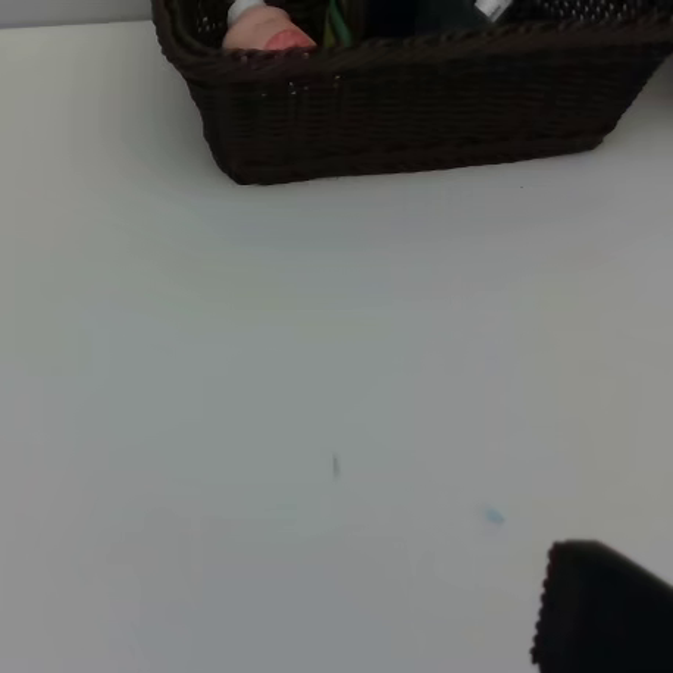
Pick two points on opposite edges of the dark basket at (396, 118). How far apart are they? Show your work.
Physical size: about 23.7 cm
Edges: (190, 91), (638, 91)
Apparent size = 638 - 190 = 448 px
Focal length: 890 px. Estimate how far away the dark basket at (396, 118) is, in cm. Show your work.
Depth = focal length * physical size / apparent size = 890 * 23.7 / 448 = 47.1 cm
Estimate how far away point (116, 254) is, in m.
0.489
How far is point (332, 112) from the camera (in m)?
0.463
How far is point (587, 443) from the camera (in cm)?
41.3
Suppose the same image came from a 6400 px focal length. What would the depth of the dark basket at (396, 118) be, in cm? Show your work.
Depth = focal length * physical size / apparent size = 6400 * 23.7 / 448 = 338.6 cm
